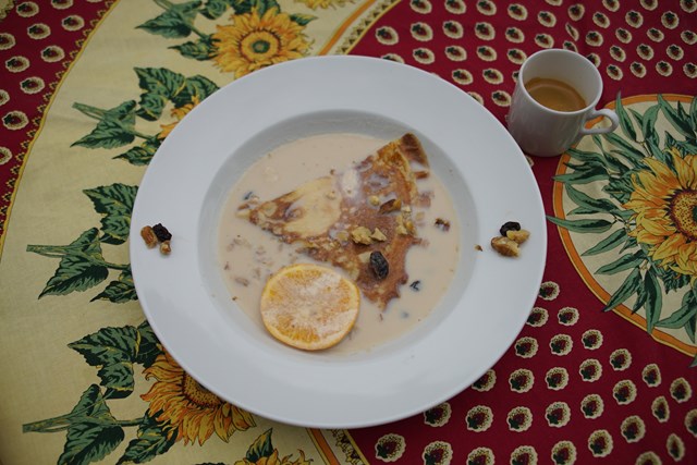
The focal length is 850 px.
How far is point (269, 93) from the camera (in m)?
0.547
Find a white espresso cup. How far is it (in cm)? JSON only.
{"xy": [550, 121], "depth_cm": 53.4}
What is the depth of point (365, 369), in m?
0.477
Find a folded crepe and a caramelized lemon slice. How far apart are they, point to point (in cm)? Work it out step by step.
Folded crepe: pixel (356, 216), depth ≈ 54.0 cm
Caramelized lemon slice: pixel (309, 306), depth ≈ 49.8 cm
Offset across the image ≈ 6.1 cm
Depth offset = 54.0 − 49.8 = 4.2 cm
Distance = √(offset across the image² + depth offset²) = √(6.1² + 4.2²) = 7.4 cm
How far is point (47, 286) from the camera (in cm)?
52.1
